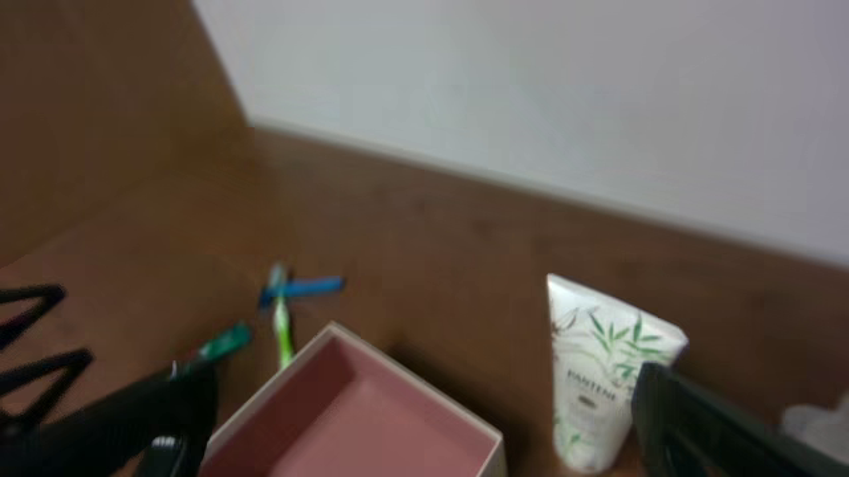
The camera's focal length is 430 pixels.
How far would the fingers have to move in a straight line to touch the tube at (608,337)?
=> Around 0.187 m to the tube at (608,337).
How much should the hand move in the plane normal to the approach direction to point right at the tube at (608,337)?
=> You'd move 0.107 m right and 0.083 m down.
